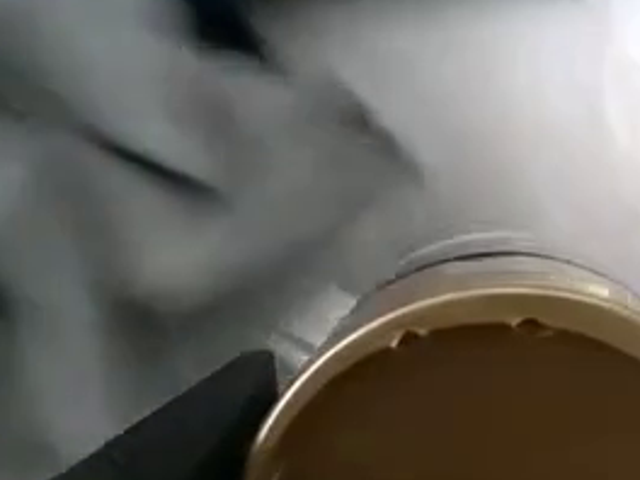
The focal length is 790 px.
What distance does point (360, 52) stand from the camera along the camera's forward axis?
0.826 ft

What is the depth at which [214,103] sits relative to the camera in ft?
0.67

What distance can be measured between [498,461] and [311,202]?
129 millimetres

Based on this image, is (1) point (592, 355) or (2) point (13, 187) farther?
(2) point (13, 187)

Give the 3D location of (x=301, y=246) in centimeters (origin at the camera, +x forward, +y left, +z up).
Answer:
(21.6, 0.4, -0.2)

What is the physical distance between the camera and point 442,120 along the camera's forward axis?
24.3 centimetres

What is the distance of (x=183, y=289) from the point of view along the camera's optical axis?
21.5 cm

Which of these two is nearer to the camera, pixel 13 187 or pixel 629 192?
pixel 13 187

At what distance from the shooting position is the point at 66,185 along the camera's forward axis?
0.669ft

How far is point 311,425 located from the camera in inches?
3.58

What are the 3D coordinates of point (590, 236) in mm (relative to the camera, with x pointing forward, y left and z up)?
(227, -81, 1)

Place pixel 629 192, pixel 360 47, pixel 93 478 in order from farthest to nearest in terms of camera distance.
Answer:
pixel 360 47 → pixel 629 192 → pixel 93 478

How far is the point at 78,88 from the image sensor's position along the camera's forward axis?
21.6 centimetres

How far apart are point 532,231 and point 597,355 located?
15.1 cm

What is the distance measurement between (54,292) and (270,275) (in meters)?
0.06

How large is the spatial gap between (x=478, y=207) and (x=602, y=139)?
0.138 ft

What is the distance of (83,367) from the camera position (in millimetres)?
232

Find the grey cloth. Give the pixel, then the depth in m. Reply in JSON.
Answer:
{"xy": [100, 178], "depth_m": 0.211}
